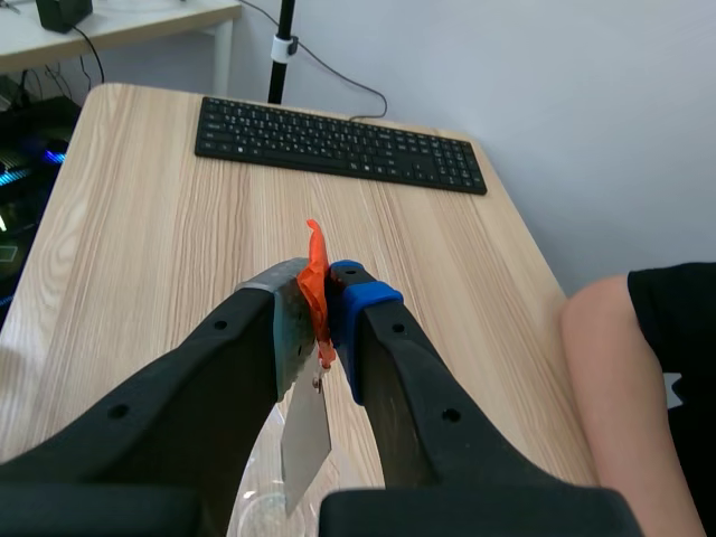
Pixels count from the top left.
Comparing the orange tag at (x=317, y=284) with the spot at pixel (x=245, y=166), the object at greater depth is the spot at pixel (x=245, y=166).
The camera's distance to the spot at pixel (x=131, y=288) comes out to 404 millimetres.
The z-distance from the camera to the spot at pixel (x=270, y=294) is 103 millimetres.
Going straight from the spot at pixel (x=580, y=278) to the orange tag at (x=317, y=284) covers 806 millimetres.
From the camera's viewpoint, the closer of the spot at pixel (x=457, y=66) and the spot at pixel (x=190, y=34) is the spot at pixel (x=457, y=66).
